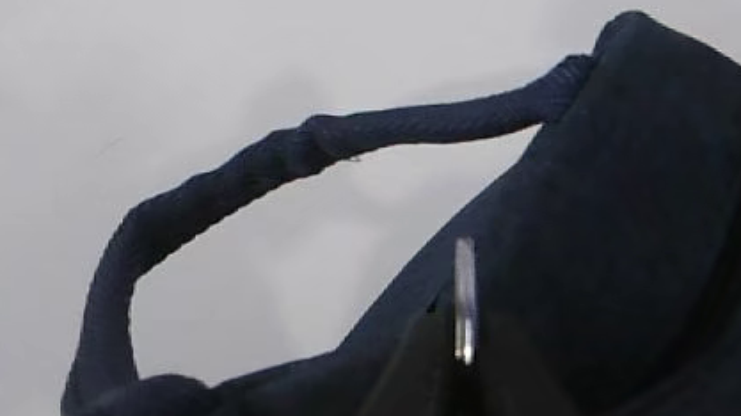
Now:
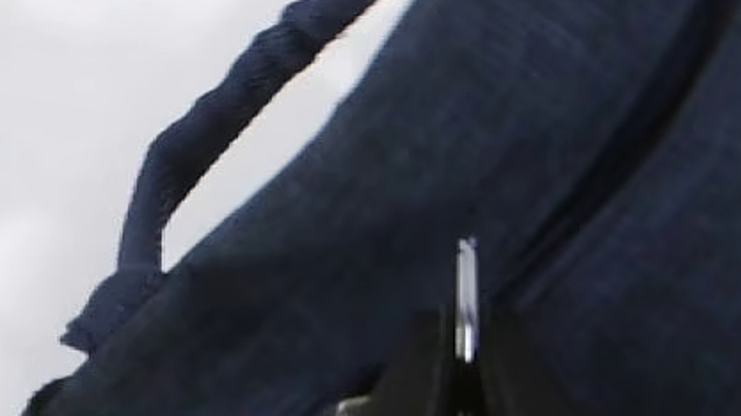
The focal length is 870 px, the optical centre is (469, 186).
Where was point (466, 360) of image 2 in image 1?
on the gripper
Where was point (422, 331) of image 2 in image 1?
on the gripper
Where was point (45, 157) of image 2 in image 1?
out of view
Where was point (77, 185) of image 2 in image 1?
out of view
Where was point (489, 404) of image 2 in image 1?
on the gripper
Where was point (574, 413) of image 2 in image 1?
on the gripper
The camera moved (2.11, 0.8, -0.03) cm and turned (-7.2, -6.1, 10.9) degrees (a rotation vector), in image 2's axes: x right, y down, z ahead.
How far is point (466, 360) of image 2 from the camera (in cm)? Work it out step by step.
Match in image 1: it moves with the camera, so can't triangulate
Depth by eye ≈ 10.5 cm
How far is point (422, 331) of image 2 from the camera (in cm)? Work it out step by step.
Match in image 1: it moves with the camera, so can't triangulate
Depth by eye ≈ 10.9 cm
